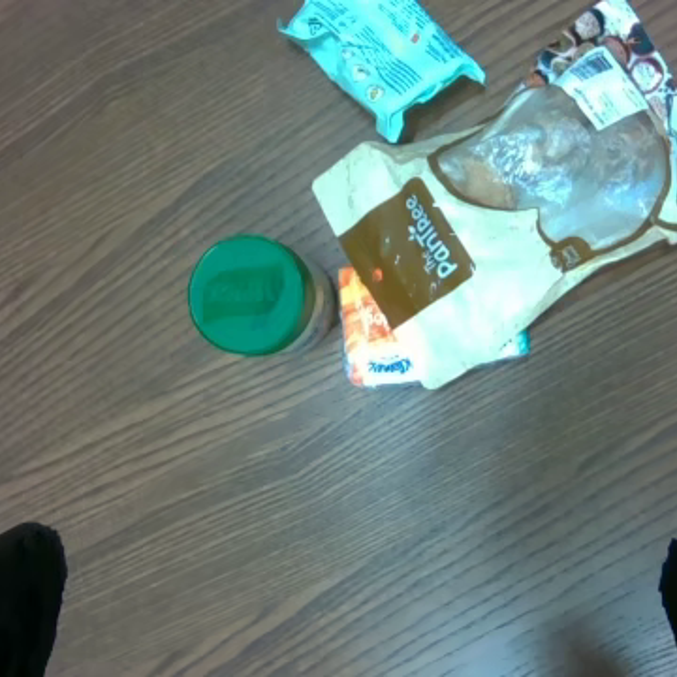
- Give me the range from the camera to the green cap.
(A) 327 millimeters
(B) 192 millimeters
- (A)
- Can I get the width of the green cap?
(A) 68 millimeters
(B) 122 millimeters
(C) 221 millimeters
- (A)
